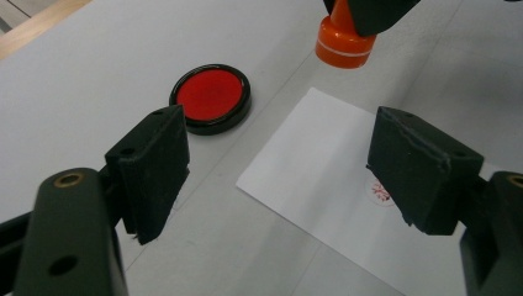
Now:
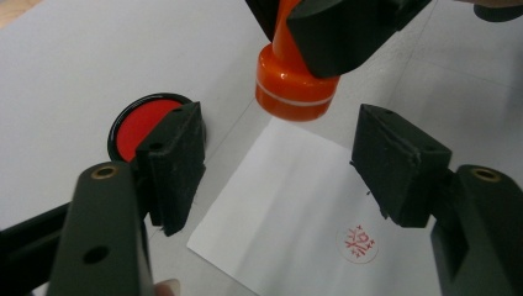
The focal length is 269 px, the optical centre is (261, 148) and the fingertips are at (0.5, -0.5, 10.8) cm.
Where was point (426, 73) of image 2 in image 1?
[451, 56]
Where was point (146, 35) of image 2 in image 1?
[201, 17]
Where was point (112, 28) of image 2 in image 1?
[171, 12]
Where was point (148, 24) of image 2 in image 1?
[203, 9]
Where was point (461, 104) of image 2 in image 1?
[483, 83]
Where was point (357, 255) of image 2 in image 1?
[382, 200]
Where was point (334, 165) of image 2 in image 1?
[356, 126]
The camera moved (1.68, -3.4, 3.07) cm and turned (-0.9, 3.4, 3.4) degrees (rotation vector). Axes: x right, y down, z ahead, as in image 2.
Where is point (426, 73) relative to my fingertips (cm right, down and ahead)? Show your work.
Same point in image 1: (451, 56)
Lens distortion: small
Corrected for the turn = (451, 56) rotated by (0.9, -3.4, -3.4) degrees = (423, 45)
Parallax in y = 45 - 73 = -28 px
Pixels from centre = 45 - 148 = -103 px
Depth = (focal length × move down - pixels from centre × move ahead) / parallax = (269 × (-3.4) - (-103) × 3.07) / (-28) = (-914.6 - (-316.21)) / (-28) = -598.39 / (-28) = 21.4 cm
Right of the camera = (x - centre x) × depth / focal length = (426 - 261) × 21.4 / 269 = 13.1 cm
Down from the camera = (y - centre y) × depth / focal length = (73 - 148) × 21.4 / 269 = -6.0 cm
From the fingertips = (right, down, depth) - fingertips = (13.1, -6.0, 21.4) - (0.5, -0.5, 10.8) = (12.6, -5.5, 10.6) cm
Between the fingers? no
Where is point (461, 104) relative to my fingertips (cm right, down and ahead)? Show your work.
Same point in image 1: (483, 83)
Lens distortion: small
Corrected for the turn = (483, 83) rotated by (0.9, -3.4, -3.4) degrees = (454, 69)
Parallax in y = 69 - 104 = -35 px
Pixels from centre = 69 - 148 = -79 px
Depth = (focal length × move down - pixels from centre × move ahead) / parallax = (269 × (-3.4) - (-79) × 3.07) / (-35) = (-914.6 - (-242.53)) / (-35) = -672.07 / (-35) = 19.2 cm
Right of the camera ≈ 14.5 cm
Down from the camera ≈ -3.2 cm
From the fingertips = (right, down, depth) - fingertips = (14.5, -3.2, 19.2) - (0.5, -0.5, 10.8) = (14.0, -2.7, 8.4) cm
Between the fingers? no
